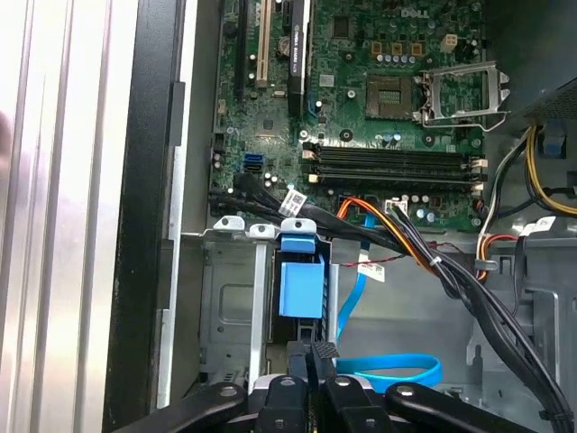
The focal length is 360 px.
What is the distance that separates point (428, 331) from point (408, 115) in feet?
0.651

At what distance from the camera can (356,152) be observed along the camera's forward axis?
1.031ft

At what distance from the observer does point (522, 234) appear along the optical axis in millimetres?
255

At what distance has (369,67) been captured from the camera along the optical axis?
0.329 metres

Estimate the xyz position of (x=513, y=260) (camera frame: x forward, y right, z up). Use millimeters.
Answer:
(261, 168, -29)

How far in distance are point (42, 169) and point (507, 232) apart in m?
0.441

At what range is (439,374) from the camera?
0.180 m

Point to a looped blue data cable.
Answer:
(387, 368)

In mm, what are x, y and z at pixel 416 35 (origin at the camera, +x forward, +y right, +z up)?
(330, 121, 172)

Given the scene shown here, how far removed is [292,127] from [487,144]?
18.4cm

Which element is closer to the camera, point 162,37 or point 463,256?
point 162,37

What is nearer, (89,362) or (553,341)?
(553,341)

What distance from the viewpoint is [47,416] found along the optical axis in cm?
32.3

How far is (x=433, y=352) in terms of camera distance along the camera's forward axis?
1.068 feet

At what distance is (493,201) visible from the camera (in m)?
0.311

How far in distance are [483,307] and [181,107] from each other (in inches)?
8.42

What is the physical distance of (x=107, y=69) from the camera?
35.1 centimetres

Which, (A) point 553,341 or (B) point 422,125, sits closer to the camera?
(A) point 553,341
